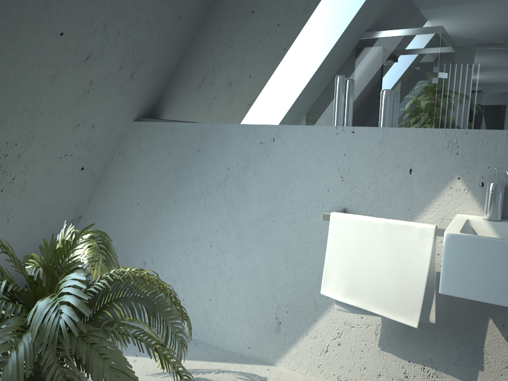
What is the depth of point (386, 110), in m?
1.873
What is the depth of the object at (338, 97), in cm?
200.0
